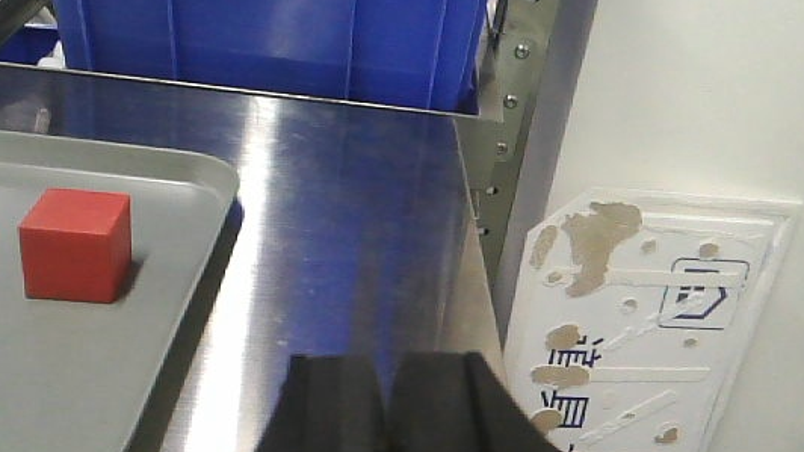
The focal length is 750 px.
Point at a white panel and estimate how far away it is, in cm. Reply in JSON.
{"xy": [658, 336], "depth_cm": 92.8}
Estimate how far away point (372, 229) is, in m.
0.405
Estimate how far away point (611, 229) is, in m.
0.862
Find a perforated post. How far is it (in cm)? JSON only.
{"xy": [537, 47], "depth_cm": 69.7}
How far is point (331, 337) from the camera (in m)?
0.323
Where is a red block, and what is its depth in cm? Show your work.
Pixel: (76, 245)
Edges: (71, 301), (77, 190)
Size in the image = √((77 − 71)² + (301 − 190)²) = 111 px
Real size ≈ 4.7 cm
Distance = focal length × real size / size in the image = 750 × 4.7 / 111 = 31.8 cm
